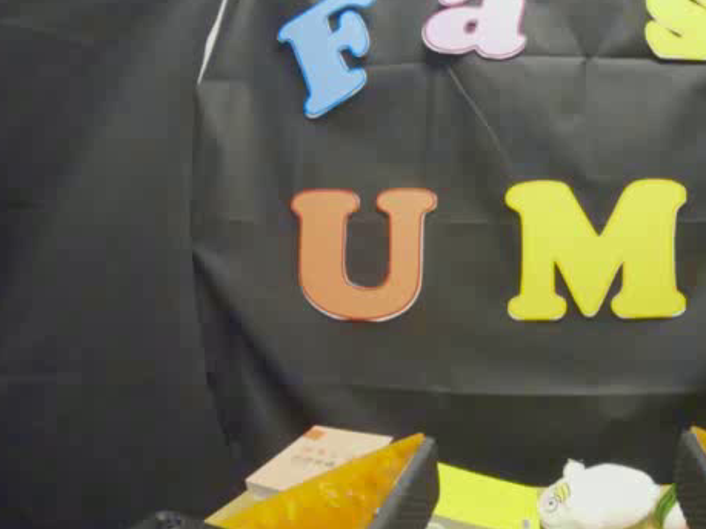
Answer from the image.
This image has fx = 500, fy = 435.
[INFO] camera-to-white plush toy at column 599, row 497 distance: 548 mm
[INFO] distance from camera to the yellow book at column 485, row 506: 620 mm
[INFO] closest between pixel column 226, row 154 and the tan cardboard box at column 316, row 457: The tan cardboard box at column 316, row 457
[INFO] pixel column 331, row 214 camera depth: 962 mm
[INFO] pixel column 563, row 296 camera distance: 784 mm
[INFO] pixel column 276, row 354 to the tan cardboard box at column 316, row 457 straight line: 338 mm
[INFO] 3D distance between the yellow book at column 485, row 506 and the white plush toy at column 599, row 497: 163 mm
